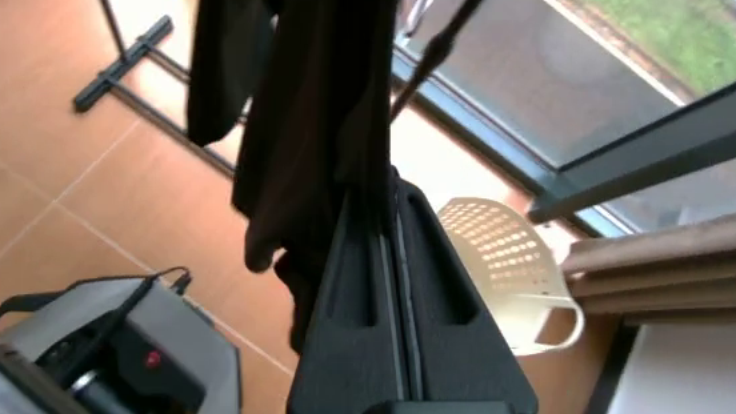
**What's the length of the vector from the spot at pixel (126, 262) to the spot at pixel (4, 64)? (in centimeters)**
67.6 centimeters

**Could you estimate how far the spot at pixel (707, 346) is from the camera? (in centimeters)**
121.4 centimeters

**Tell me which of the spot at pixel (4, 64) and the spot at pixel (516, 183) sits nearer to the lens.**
The spot at pixel (4, 64)

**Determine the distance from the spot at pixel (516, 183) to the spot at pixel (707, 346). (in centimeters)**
71.4 centimeters

